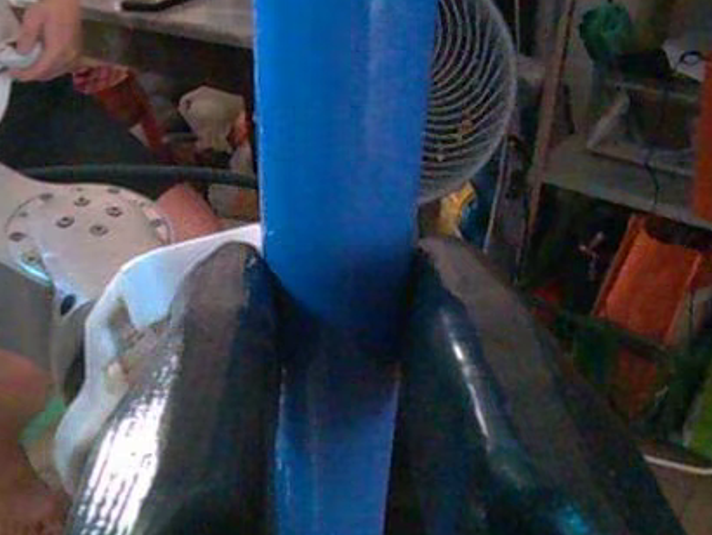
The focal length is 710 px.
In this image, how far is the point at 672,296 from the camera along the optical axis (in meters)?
0.989

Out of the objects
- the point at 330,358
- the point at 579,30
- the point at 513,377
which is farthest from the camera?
the point at 579,30

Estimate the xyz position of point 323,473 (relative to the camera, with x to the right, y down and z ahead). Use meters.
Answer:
(-0.005, 0.030, 0.103)

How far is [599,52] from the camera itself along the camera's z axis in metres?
0.975

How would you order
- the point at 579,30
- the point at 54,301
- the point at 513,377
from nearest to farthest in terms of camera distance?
the point at 513,377 → the point at 54,301 → the point at 579,30

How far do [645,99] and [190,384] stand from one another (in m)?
1.061

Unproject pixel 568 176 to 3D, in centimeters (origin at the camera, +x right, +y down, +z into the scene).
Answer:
(31.1, -13.5, 104.7)

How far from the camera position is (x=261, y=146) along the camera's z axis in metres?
0.083

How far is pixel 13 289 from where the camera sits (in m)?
0.225

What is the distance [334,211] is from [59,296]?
0.164m

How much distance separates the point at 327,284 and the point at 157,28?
0.994m

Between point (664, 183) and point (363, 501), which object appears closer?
point (363, 501)

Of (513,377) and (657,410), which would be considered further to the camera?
(657,410)

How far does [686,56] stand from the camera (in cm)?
88.8

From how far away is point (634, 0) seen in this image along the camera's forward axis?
3.464 ft

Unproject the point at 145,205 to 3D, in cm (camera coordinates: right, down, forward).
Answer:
(-7.6, -2.2, 24.7)

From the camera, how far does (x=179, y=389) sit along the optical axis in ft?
0.211

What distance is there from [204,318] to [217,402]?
0.014 meters

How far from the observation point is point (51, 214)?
0.761 feet

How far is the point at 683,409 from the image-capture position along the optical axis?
3.570 feet

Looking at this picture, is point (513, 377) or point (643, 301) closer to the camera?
point (513, 377)

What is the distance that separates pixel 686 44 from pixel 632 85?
82mm

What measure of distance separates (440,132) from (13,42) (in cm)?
58.4
